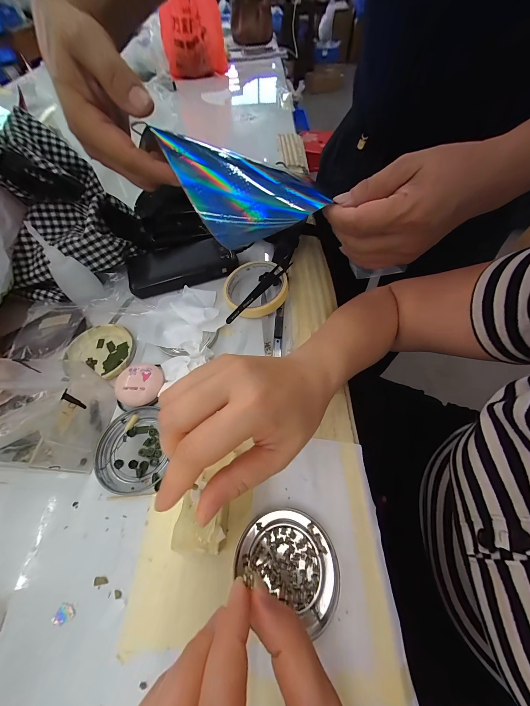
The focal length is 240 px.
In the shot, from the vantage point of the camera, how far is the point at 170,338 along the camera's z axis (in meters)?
0.31

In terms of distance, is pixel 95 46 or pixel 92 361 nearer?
pixel 95 46

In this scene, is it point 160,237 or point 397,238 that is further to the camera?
point 160,237

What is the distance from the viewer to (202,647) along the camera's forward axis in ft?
0.34

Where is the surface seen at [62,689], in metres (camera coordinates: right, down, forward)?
(-0.137, 0.228, 0.164)

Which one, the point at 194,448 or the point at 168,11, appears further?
the point at 168,11

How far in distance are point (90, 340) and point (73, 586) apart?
0.808ft

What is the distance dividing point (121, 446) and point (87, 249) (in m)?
0.25

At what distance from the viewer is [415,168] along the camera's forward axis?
0.20m

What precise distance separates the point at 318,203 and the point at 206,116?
1.03m

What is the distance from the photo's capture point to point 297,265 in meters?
0.37

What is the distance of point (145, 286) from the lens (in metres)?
0.34

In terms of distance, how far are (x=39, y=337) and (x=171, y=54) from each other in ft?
4.33

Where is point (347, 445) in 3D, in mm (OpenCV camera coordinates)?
(83, 92, 242)

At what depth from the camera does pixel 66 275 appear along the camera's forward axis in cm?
30.8

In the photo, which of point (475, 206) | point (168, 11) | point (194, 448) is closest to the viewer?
point (194, 448)

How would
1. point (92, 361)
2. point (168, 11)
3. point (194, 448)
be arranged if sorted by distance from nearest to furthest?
point (194, 448) → point (92, 361) → point (168, 11)

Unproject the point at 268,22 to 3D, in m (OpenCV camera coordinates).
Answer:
(0.024, -2.130, 1.562)

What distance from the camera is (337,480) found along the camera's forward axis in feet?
0.74

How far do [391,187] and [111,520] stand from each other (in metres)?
0.38

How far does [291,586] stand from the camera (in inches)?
7.33

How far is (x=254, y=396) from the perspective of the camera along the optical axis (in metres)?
0.13

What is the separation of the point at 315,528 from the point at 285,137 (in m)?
0.83
